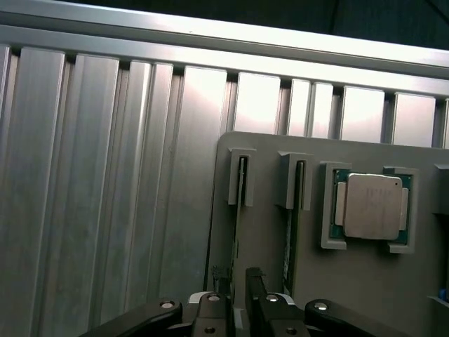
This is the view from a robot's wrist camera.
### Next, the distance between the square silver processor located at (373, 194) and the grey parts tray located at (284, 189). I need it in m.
0.060 metres

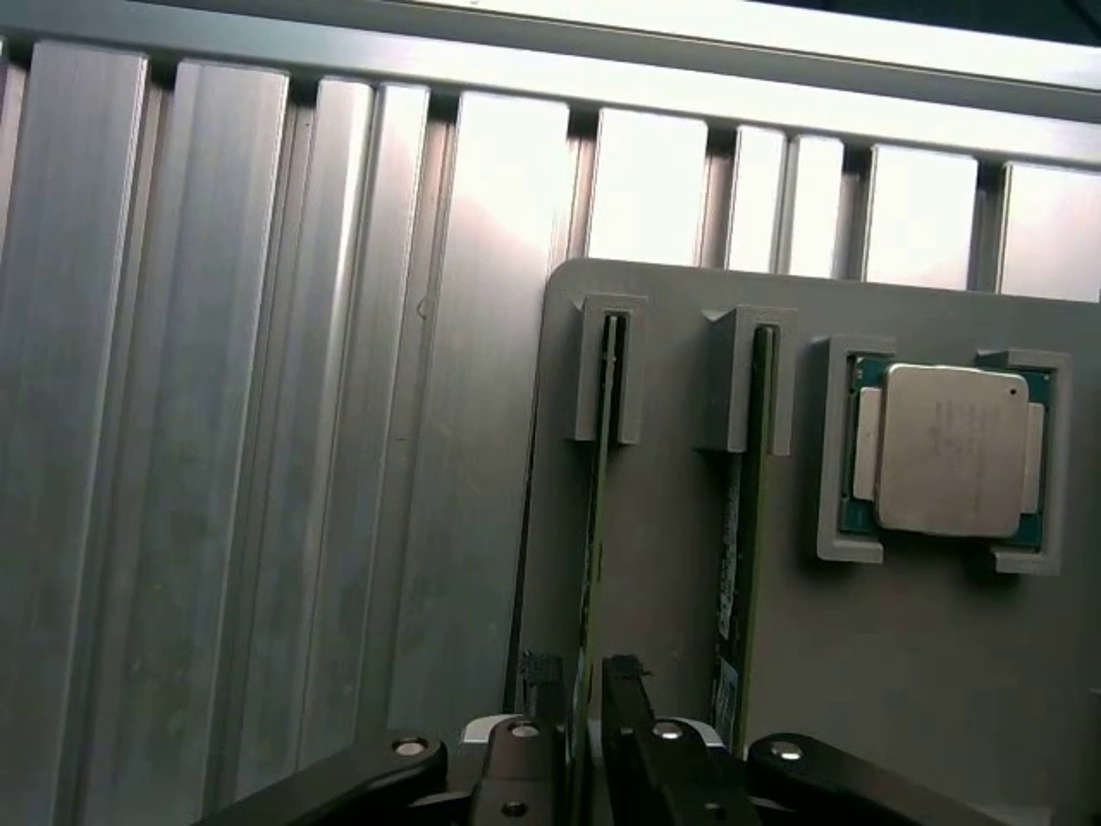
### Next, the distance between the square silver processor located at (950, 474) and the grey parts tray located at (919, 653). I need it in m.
0.051 metres

